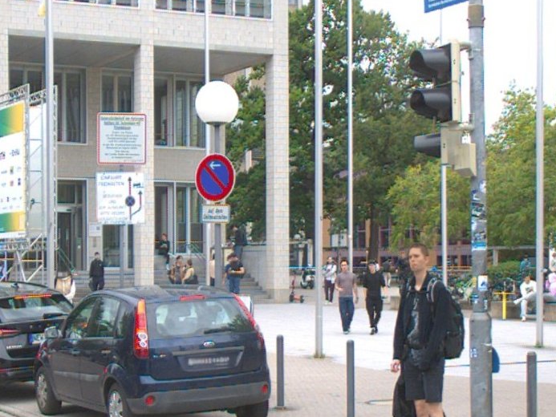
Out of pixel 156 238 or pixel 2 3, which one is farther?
pixel 156 238

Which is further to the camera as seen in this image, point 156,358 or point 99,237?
point 99,237

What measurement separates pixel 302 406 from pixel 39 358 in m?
3.56

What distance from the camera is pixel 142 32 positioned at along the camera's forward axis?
46631 mm

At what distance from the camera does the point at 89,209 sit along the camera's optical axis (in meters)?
51.1

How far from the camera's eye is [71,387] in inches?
561

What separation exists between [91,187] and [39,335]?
1381 inches

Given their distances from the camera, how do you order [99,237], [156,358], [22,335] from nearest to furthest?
[156,358] → [22,335] → [99,237]

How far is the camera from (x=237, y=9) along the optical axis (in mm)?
52128

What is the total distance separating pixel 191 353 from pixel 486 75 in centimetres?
455

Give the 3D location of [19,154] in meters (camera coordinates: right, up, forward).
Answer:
(-6.01, 1.20, 29.92)

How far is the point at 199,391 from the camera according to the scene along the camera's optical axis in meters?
12.7

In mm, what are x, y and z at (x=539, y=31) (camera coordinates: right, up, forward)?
(5490, 3543, 27892)

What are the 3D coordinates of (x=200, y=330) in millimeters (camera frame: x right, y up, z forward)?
(-773, -1159, 12856)

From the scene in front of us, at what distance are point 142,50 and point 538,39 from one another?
21.5 m

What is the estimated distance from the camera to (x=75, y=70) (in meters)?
51.1

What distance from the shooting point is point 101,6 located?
47545 mm

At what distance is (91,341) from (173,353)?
151cm

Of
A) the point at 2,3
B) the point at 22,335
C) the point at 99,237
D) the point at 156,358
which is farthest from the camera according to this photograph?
the point at 99,237

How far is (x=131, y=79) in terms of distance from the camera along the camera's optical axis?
173 ft

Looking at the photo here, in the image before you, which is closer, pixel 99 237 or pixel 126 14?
pixel 126 14

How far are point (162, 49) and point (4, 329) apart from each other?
31.4 meters

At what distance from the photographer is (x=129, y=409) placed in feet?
41.6
